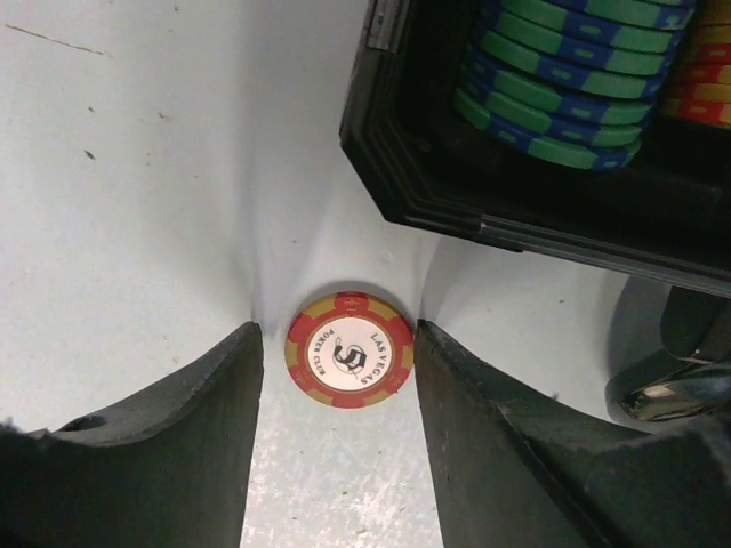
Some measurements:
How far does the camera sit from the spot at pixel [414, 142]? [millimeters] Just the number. 84
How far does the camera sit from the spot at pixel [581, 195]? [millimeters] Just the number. 96
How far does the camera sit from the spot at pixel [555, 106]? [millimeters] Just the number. 88
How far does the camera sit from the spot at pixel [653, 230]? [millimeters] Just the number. 98
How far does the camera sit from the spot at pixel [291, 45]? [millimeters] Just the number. 122
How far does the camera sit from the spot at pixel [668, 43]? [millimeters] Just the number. 89
